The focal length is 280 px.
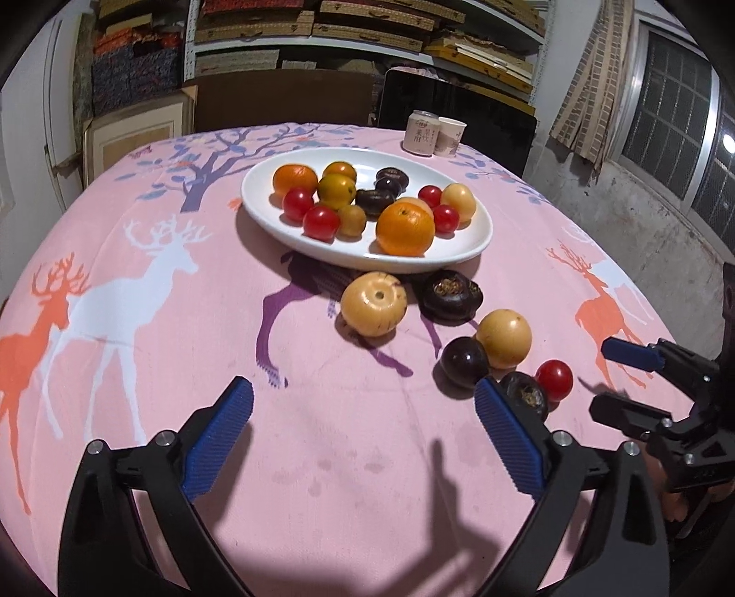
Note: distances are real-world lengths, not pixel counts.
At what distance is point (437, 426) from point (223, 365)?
129 mm

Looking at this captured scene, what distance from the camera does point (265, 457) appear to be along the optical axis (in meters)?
0.118

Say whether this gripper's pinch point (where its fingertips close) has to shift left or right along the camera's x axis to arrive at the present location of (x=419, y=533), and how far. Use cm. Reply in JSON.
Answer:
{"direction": "right", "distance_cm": 2.8}

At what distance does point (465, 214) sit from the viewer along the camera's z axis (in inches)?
10.79

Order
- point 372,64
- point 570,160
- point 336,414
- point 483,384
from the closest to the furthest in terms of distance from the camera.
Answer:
point 483,384 < point 336,414 < point 372,64 < point 570,160

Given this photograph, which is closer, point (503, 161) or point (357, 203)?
point (357, 203)

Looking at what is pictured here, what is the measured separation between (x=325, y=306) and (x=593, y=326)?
27.9 cm

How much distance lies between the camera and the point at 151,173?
314mm

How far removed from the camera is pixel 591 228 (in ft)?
3.737

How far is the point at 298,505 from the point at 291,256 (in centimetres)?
18.2

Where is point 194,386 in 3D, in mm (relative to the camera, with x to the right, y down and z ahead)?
(-95, 47, 134)

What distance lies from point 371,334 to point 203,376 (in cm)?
10.4

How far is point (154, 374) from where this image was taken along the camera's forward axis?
13.0 cm

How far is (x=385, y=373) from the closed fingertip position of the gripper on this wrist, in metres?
0.038

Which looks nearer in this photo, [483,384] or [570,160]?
[483,384]

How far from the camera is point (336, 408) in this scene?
0.144 m

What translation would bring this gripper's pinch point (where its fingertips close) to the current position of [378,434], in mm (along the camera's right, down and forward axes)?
(8, 35, 7)

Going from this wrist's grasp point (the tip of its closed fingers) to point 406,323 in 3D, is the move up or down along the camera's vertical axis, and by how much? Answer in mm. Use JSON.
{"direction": "up", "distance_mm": 20}

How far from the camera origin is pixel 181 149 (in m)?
0.387

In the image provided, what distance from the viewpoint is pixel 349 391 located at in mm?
153

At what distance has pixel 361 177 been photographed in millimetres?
346

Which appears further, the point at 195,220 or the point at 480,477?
the point at 195,220

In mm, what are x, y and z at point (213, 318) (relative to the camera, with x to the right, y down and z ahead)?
(-99, 11, 170)

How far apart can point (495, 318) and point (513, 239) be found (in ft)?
0.667

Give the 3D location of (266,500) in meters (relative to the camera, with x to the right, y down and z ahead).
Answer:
(-0.045, 0.093, 0.103)

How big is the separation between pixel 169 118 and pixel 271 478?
1.412 metres

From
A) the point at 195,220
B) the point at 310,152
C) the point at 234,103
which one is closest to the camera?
the point at 195,220
